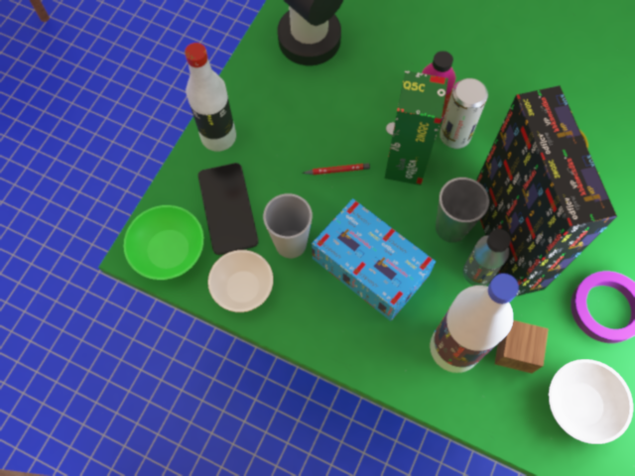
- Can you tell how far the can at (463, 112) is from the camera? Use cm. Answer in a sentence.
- Along the camera's viewing axis, the can at (463, 112) is 105.6cm out.
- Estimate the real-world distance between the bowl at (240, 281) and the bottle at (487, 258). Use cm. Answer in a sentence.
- The bottle at (487, 258) lies at a distance from the bowl at (240, 281) of about 37.5cm.
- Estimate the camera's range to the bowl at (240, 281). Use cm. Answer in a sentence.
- The distance from the camera to the bowl at (240, 281) is 107.4cm.
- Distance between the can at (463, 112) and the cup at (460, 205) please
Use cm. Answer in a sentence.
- A straight line from the can at (463, 112) to the cup at (460, 205) would be 14.4cm long.
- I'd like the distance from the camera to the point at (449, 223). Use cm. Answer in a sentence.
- Measured from the camera, the point at (449, 223) is 102.0cm away.
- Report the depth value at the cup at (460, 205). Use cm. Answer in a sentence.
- Judging by eye, the cup at (460, 205) is 108.4cm from the camera.
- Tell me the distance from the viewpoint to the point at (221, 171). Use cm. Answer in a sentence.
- The depth of the point at (221, 171) is 114.0cm.
